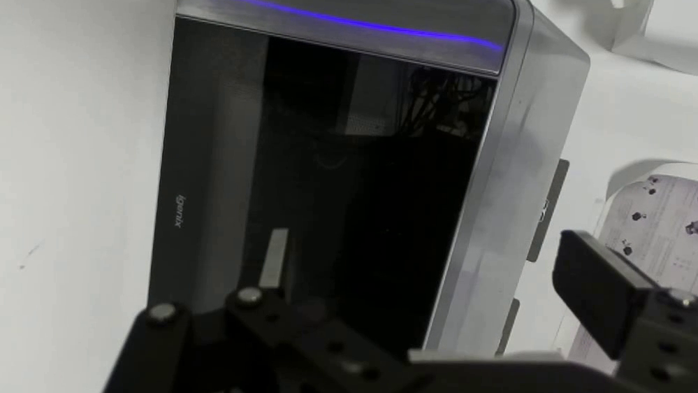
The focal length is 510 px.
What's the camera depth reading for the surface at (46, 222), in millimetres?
345 millimeters
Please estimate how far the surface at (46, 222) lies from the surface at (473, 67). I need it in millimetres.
295 millimeters
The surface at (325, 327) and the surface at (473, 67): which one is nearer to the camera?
the surface at (325, 327)
